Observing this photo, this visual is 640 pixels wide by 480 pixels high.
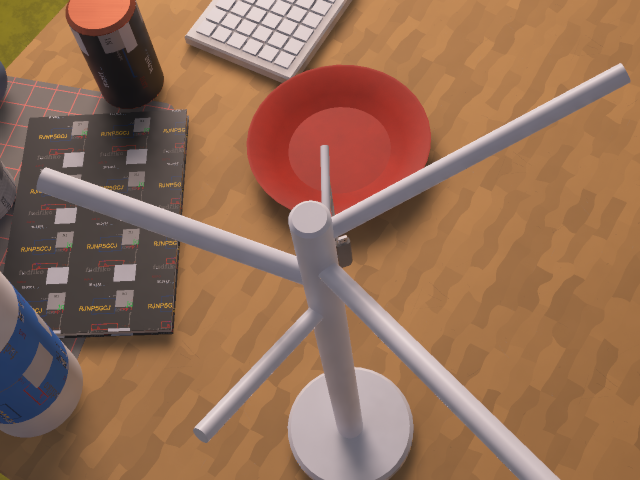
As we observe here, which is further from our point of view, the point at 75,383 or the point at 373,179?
the point at 373,179

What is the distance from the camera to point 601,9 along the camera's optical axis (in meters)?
0.973

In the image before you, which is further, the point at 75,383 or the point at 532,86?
the point at 532,86

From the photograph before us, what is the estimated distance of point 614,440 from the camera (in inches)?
30.20

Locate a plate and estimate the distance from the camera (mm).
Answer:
(345, 119), 931 mm

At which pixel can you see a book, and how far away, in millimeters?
(88, 248), 879 millimeters

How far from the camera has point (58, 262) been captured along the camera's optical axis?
34.43 inches

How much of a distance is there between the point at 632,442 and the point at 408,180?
1.345 feet

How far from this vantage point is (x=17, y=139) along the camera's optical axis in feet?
3.144

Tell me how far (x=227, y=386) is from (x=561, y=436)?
0.927ft

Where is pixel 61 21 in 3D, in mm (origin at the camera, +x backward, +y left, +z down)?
(-1028, 281, -237)

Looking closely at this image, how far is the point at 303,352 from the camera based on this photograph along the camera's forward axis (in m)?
0.825

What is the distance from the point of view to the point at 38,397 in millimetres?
757

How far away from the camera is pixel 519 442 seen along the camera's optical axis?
405mm

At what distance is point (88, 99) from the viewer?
3.197 feet

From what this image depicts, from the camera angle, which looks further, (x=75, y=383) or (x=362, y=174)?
(x=362, y=174)

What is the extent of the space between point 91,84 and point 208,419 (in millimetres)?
582

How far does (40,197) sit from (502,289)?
44.4cm

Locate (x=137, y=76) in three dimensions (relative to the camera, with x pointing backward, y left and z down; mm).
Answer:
(-922, 178, -159)
